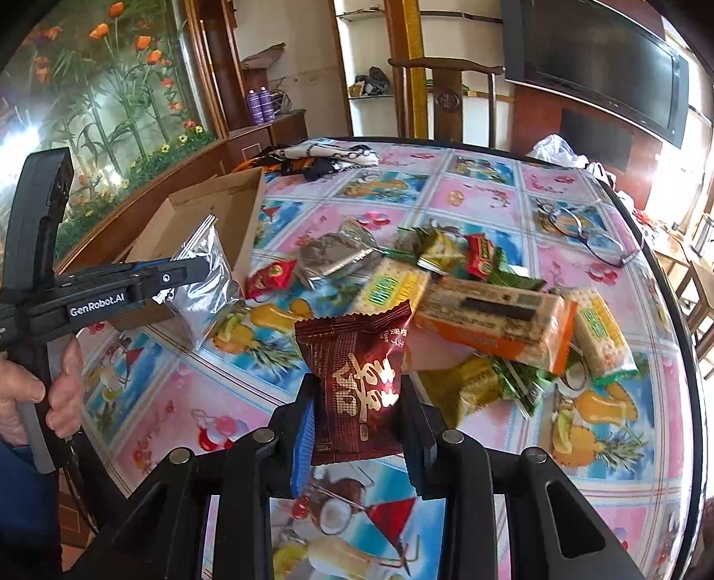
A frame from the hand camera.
> Estimate depth: the spot at (335, 353).
Roughly 10.5 centimeters.
> Point to any counter, then give the depth in centimetres.
(451, 188), 41.0 centimeters
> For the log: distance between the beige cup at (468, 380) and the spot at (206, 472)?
Beige cup not found.
> Estimate the distance from the camera to the spot at (430, 486).
Roughly 6.1 centimeters.
